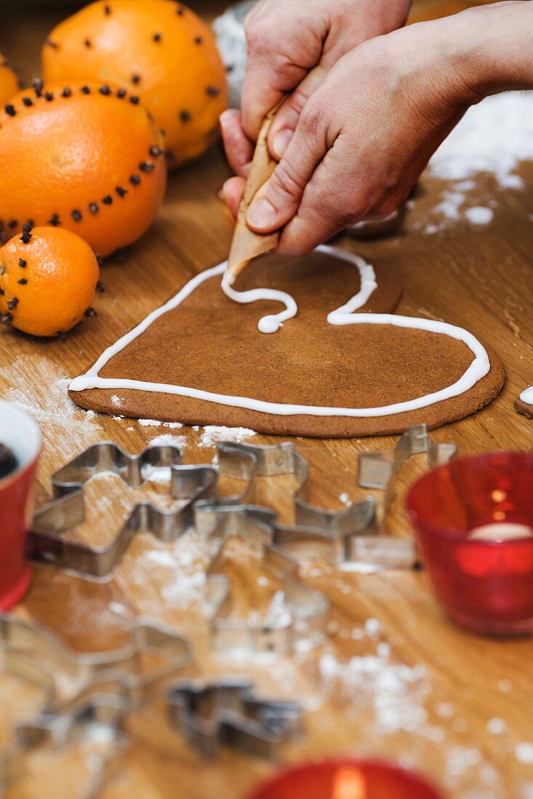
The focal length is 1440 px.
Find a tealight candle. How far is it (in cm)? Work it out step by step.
Location: (500, 532)
Edges: (468, 534), (532, 529)
Span in pixels = sqrt((532 - 468)**2 + (534 - 529)**2) = 64 px
True span ~ 2.8 cm
Depth = focal length * true span / span in pixels = 1440 * 2.8 / 64 = 63.0 cm
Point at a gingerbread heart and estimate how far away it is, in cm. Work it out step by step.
Location: (296, 358)
Edges: (72, 383), (498, 358)
Span in pixels = sqrt((498 - 72)**2 + (383 - 358)**2) = 427 px
True span ~ 23.0 cm
Depth = focal length * true span / span in pixels = 1440 * 23.0 / 427 = 77.6 cm
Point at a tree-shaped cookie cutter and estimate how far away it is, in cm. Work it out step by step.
Location: (140, 514)
Edges: (28, 540), (252, 455)
Span in pixels = sqrt((252 - 28)**2 + (540 - 455)**2) = 240 px
True span ~ 11.3 cm
Depth = focal length * true span / span in pixels = 1440 * 11.3 / 240 = 67.8 cm
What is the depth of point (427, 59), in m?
0.78
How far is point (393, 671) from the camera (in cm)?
60.8
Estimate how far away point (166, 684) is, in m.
0.60
